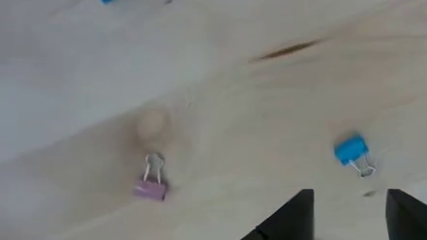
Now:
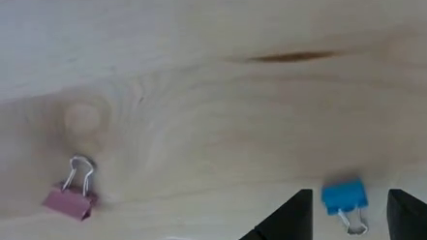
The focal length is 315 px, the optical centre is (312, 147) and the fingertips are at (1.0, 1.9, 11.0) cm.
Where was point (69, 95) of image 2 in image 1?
[139, 110]
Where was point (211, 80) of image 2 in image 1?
[237, 79]
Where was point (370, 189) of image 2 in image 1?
[368, 139]
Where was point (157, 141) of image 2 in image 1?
[205, 131]
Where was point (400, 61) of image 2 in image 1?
[365, 37]
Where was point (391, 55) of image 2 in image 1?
[358, 34]
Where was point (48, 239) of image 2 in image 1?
[138, 223]
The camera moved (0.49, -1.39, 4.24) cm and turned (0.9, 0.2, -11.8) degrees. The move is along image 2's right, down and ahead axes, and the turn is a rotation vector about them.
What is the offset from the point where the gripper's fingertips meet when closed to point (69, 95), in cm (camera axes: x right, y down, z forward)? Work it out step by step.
Match in image 1: (139, 110)
Lens distortion: small
Corrected for the turn = (139, 110) rotated by (-0.9, -0.2, 11.8) degrees = (149, 80)
Shift in x = 149 − 69 = 80 px
Pixels from centre = 149 − 312 = -163 px
Depth = (focal length × move right − pixels from centre × move ahead) / shift = (315 × 0.49 − (-163) × 4.24) / 80 = (154.35 − (-691.12)) / 80 = 845.47 / 80 = 10.6 cm
Right of the camera = (x − centre x) × depth / focal length = (69 − 312) × 10.6 / 315 = -8.2 cm
Down from the camera = (y − centre y) × depth / focal length = (95 − 147) × 10.6 / 315 = -1.7 cm
From the fingertips = (right, down, depth) − fingertips = (-8.2, -1.7, 10.6) − (1.0, 1.9, 11.0) = (-9.2, -3.6, -0.4) cm
Would the fingertips close on that exact spot? no
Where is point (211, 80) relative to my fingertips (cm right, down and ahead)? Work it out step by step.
Match in image 1: (237, 79)
Lens distortion: small
Corrected for the turn = (237, 79) rotated by (-0.9, -0.2, 11.8) degrees = (251, 70)
Shift in x = 251 − 211 = 40 px
Pixels from centre = 251 − 312 = -61 px
Depth = (focal length × move right − pixels from centre × move ahead) / shift = (315 × 0.49 − (-61) × 4.24) / 40 = (154.35 − (-258.64)) / 40 = 412.99 / 40 = 10.3 cm
Right of the camera = (x − centre x) × depth / focal length = (211 − 312) × 10.3 / 315 = -3.3 cm
Down from the camera = (y − centre y) × depth / focal length = (80 − 147) × 10.3 / 315 = -2.2 cm
From the fingertips = (right, down, depth) − fingertips = (-3.3, -2.2, 10.3) − (1.0, 1.9, 11.0) = (-4.3, -4.1, -0.7) cm
Would the fingertips close on that exact spot? no
